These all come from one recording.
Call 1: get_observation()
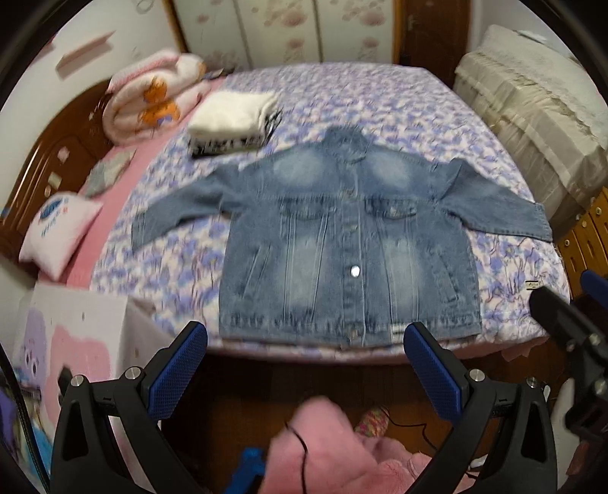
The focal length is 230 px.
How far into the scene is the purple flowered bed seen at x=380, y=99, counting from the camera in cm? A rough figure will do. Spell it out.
Seventy-nine centimetres.
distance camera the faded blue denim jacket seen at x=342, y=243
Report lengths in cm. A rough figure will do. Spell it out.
Forty-four centimetres.
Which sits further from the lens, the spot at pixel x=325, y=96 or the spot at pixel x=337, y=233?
The spot at pixel x=325, y=96.
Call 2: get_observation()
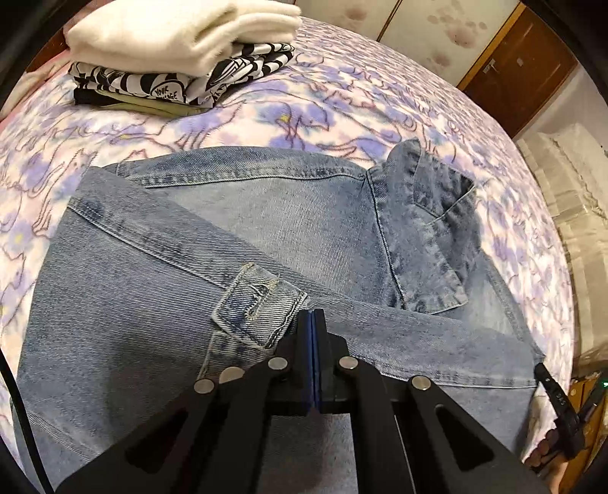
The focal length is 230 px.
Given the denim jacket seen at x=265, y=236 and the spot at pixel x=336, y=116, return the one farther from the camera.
The spot at pixel x=336, y=116.
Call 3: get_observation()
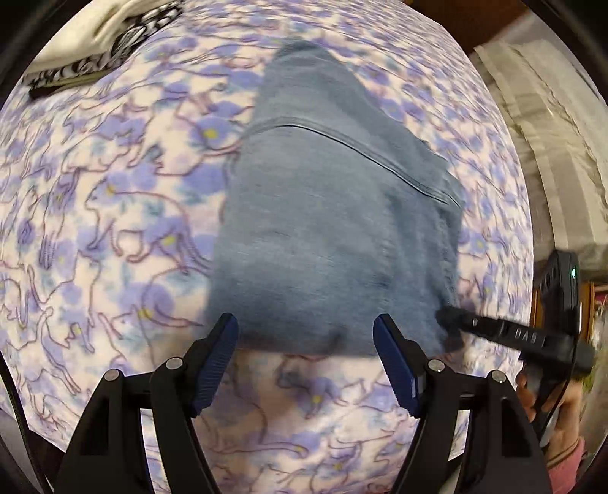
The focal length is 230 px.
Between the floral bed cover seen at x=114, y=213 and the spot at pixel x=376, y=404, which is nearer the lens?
The floral bed cover seen at x=114, y=213.
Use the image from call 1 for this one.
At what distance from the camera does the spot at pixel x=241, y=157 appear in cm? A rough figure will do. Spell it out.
Sixty centimetres.
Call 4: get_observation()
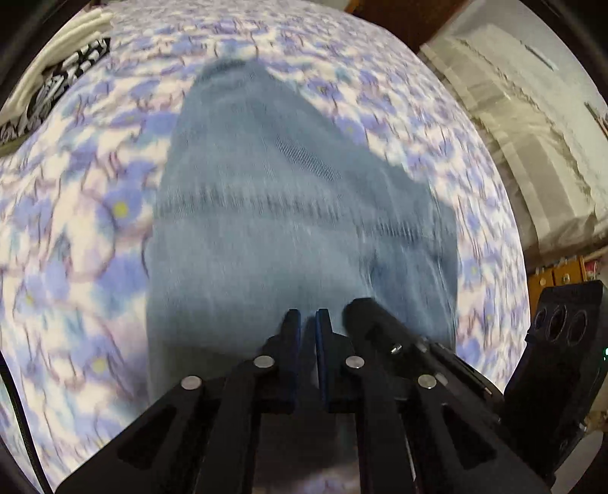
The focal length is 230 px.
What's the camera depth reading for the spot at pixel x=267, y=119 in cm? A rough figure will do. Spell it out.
Twenty centimetres.
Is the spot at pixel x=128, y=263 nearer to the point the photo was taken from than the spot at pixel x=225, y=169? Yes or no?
Yes.
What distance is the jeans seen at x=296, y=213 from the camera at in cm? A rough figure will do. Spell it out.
Seventeen centimetres.
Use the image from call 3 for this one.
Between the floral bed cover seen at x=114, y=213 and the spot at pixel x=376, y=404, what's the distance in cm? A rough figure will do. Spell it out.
Thirty-three centimetres.
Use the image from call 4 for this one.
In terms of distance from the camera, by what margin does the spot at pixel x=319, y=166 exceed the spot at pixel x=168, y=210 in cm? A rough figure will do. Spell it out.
Five centimetres.
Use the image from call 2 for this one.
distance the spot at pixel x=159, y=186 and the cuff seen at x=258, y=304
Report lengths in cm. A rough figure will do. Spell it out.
Eleven centimetres.
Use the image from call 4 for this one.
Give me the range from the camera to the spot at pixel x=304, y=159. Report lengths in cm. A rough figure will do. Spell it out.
Nineteen centimetres.
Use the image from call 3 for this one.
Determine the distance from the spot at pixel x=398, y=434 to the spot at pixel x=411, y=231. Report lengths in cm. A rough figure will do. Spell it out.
Twenty-five centimetres.
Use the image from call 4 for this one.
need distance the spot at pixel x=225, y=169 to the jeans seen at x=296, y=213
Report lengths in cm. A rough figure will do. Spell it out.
Six centimetres.
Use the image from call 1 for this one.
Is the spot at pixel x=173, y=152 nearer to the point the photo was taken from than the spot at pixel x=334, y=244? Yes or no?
No.
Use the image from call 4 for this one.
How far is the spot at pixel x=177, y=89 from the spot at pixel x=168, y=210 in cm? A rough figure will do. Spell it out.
Seventeen centimetres.
